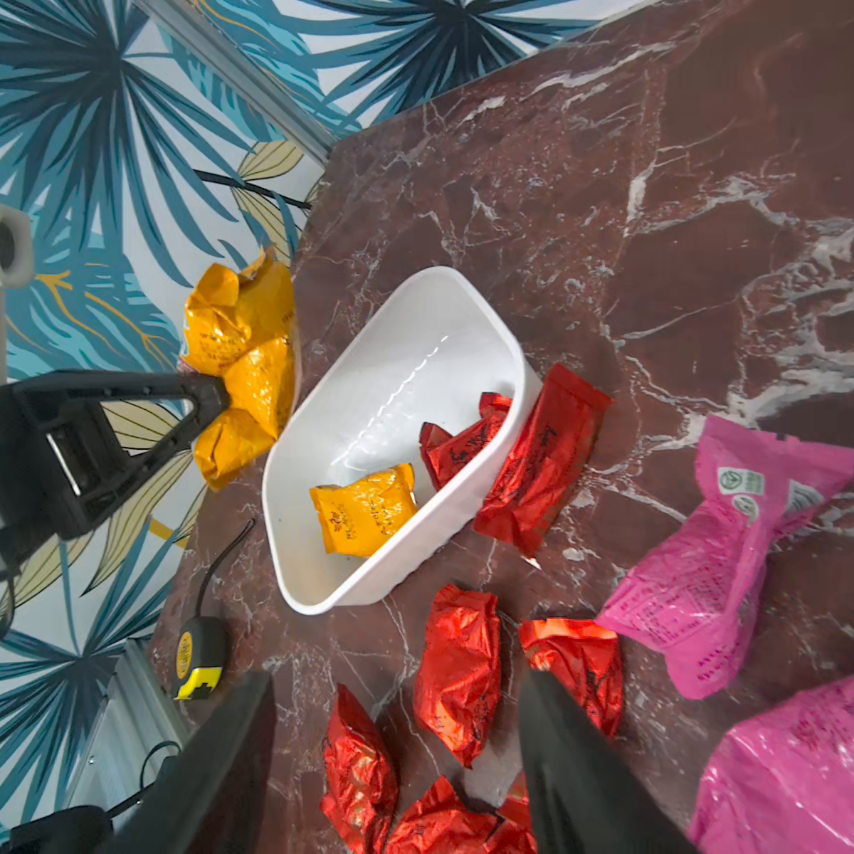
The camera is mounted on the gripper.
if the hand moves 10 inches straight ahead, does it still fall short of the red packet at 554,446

no

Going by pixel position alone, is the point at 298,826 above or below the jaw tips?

below

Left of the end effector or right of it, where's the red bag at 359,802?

left

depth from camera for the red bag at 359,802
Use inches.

roughly 12.4 inches

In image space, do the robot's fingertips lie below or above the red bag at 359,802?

above

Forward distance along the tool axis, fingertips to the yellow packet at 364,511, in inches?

roughly 9.3 inches

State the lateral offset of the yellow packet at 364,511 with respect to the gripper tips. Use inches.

0.9 inches left

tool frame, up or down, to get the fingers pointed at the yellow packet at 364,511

down

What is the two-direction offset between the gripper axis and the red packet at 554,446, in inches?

3.8 inches right, 2.2 inches down

